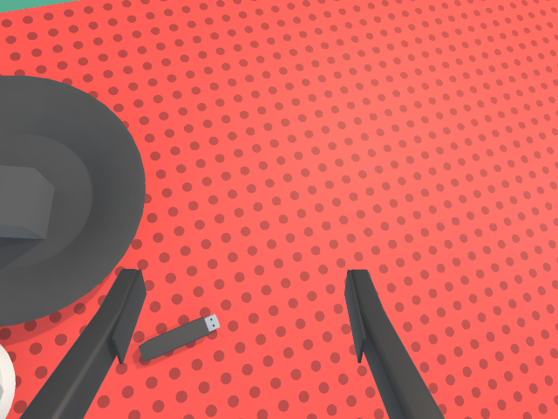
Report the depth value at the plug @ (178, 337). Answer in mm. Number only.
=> 233
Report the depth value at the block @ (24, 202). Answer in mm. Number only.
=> 212
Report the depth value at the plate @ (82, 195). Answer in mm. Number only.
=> 249
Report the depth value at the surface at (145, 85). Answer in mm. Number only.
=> 280
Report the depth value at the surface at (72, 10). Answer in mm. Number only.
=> 286
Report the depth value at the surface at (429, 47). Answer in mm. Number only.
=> 331
